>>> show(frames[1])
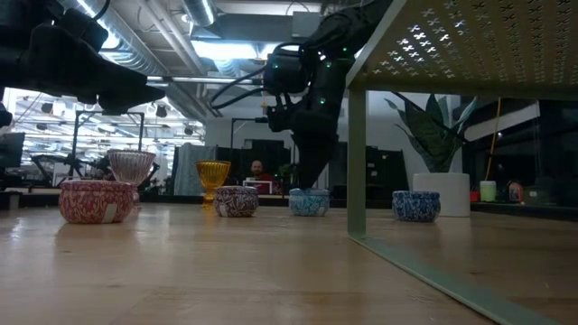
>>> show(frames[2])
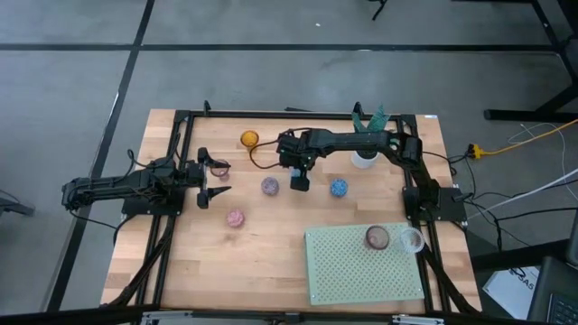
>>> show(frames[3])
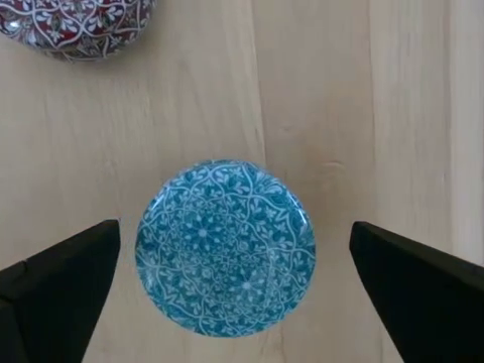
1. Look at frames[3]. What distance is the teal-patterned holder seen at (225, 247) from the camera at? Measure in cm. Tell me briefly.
I'd estimate 10.5 centimetres.
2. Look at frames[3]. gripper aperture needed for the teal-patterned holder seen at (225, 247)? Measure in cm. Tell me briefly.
Roughly 5.8 centimetres.
